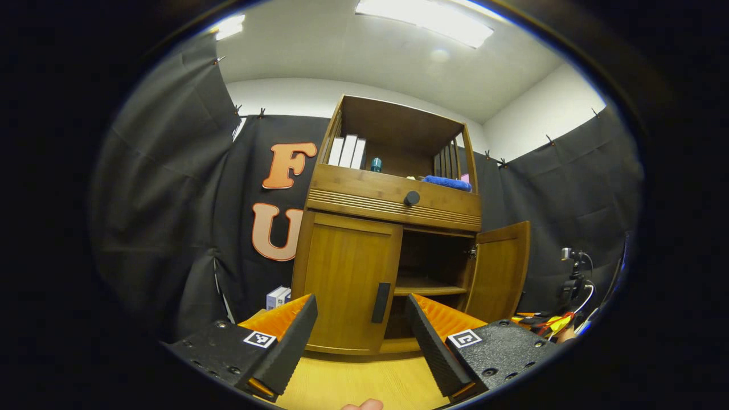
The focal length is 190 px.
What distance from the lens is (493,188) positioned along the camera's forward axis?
1.059m

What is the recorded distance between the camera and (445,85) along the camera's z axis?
5.382ft

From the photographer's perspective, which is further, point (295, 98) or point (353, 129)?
point (295, 98)

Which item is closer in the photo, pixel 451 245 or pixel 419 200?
pixel 419 200

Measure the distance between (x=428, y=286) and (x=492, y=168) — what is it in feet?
3.764

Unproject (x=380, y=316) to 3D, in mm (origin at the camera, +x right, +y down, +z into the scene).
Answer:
(46, 329, 405)

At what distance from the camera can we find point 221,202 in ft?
2.489

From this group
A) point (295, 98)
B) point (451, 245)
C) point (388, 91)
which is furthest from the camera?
point (388, 91)

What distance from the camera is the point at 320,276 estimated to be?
43.9 cm

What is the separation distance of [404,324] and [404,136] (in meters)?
1.065

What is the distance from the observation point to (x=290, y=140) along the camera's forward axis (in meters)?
0.935

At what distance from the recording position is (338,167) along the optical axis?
20.35 inches

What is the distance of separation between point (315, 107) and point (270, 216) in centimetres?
159.9

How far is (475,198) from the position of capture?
54.1cm

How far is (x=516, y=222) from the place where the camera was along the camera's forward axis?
932 millimetres

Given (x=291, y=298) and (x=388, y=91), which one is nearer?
(x=291, y=298)

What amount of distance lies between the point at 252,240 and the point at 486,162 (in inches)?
64.33

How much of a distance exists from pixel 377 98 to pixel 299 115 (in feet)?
4.413

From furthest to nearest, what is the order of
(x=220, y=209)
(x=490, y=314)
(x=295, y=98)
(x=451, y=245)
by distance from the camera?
(x=295, y=98) → (x=220, y=209) → (x=451, y=245) → (x=490, y=314)

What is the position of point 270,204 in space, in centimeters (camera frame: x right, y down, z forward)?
(-46.5, -1.9, 82.8)

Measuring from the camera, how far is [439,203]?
51.8cm

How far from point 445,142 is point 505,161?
0.817 metres

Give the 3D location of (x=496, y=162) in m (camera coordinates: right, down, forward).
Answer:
(1.073, -0.421, 1.136)
